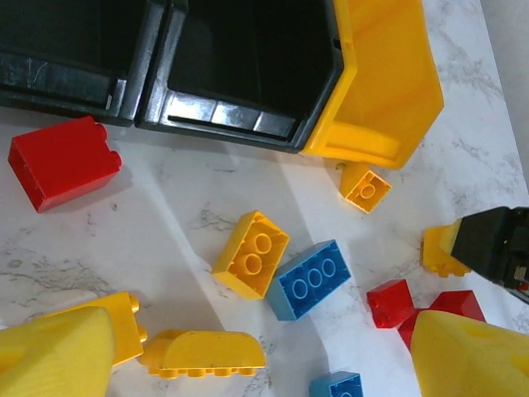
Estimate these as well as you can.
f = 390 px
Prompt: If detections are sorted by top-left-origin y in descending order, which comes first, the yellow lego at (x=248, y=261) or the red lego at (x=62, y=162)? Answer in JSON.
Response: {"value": "the yellow lego"}

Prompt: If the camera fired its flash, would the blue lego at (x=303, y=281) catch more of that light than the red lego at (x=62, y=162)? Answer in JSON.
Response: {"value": "no"}

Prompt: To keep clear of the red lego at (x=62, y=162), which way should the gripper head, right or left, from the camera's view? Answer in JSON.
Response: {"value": "right"}

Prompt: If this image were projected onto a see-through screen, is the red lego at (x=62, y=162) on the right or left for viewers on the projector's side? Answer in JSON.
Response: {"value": "left"}

